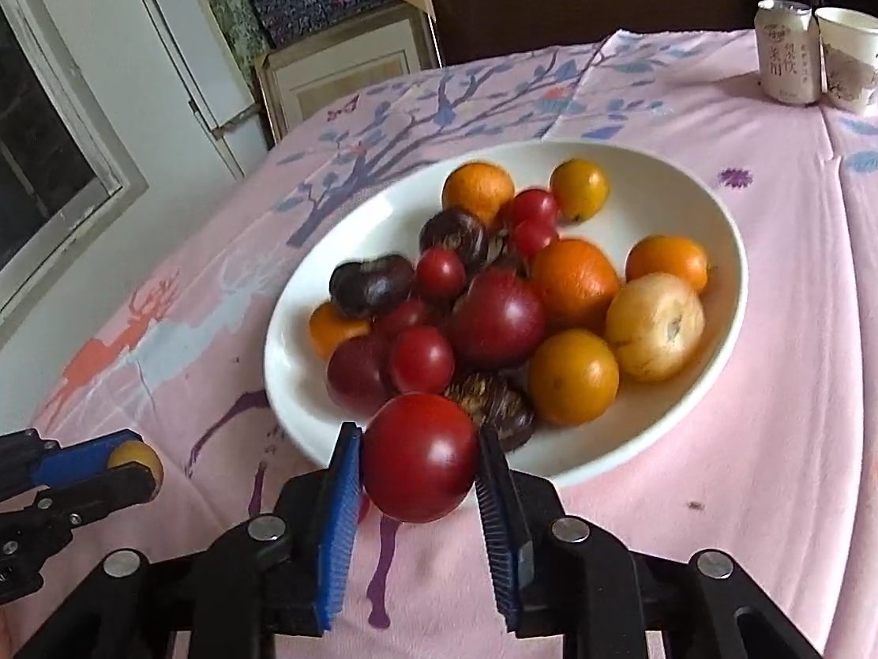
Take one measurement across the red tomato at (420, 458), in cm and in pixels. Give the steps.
Actual size ~ 3.4 cm
Opposite edges: (420, 391), (420, 524)
Size in pixels = 524 - 391 = 133 px
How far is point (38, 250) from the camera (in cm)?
104.4
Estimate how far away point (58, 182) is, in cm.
109.8
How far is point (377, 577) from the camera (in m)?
0.181
